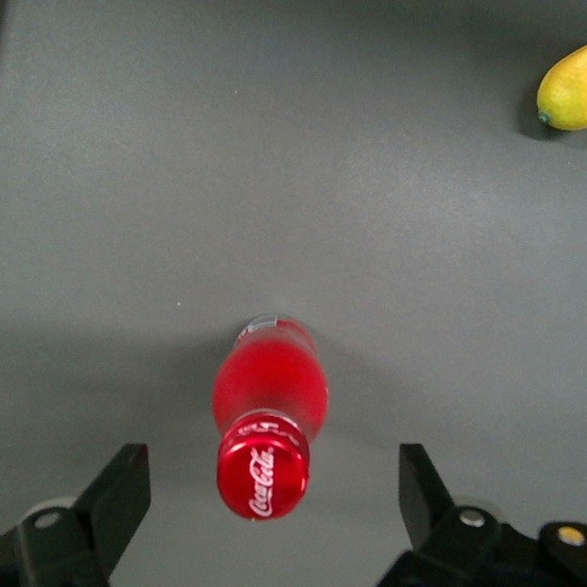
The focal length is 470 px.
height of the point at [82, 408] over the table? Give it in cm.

It's 0.0 cm up.

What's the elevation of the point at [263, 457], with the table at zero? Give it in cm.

It's 18.5 cm up.

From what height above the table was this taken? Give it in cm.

It's 31.4 cm up.

